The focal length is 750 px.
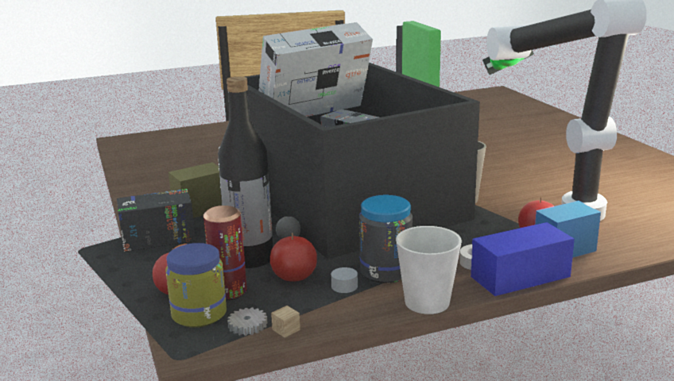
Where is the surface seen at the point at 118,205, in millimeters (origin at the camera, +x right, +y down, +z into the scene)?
(-370, 25, 1279)

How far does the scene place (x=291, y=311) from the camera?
103.4 centimetres

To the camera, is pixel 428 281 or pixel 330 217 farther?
pixel 330 217

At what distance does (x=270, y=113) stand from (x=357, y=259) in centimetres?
30.4

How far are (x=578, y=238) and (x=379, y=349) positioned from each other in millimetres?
1049

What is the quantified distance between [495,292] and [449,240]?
10.7 cm

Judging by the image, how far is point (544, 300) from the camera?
113.2 cm

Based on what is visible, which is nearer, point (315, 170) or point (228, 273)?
point (228, 273)

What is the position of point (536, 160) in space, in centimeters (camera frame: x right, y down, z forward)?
(43.4, -6.5, 163.9)

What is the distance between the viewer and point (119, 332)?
2271 mm

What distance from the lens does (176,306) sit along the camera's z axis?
104.2 cm

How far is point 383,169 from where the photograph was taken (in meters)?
1.230

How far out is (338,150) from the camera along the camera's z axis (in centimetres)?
117.6

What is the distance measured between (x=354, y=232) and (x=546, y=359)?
1.081 metres

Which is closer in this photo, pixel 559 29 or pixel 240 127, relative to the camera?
pixel 240 127

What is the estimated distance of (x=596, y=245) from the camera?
1232 mm

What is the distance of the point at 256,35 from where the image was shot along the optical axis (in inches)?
96.33
